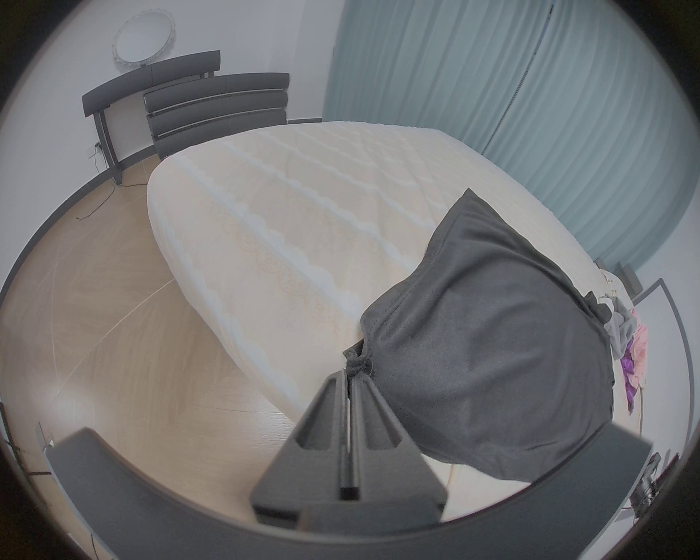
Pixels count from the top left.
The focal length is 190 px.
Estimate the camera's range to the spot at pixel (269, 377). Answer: Maybe 11.9 centimeters.
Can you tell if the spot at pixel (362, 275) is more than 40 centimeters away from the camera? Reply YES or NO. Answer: NO
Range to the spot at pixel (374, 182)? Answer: Roughly 26.2 centimeters.
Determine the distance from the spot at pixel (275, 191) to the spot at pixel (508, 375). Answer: Looks like 29.4 centimeters.
